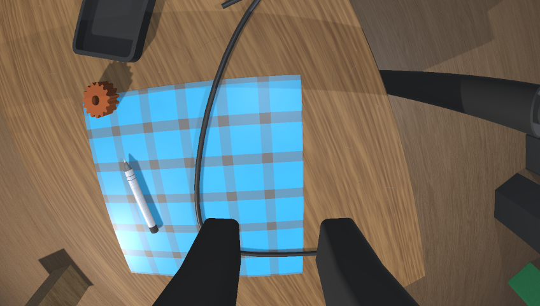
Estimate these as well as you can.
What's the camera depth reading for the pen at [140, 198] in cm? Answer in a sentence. I'd say 28.7 cm.
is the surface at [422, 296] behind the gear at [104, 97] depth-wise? yep
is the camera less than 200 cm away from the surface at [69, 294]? yep
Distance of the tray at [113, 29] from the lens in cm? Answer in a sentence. Its depth is about 23.2 cm.
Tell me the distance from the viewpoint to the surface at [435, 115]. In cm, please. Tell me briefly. About 106.9 cm from the camera.
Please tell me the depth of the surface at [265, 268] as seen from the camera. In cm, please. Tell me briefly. Roughly 33.4 cm.
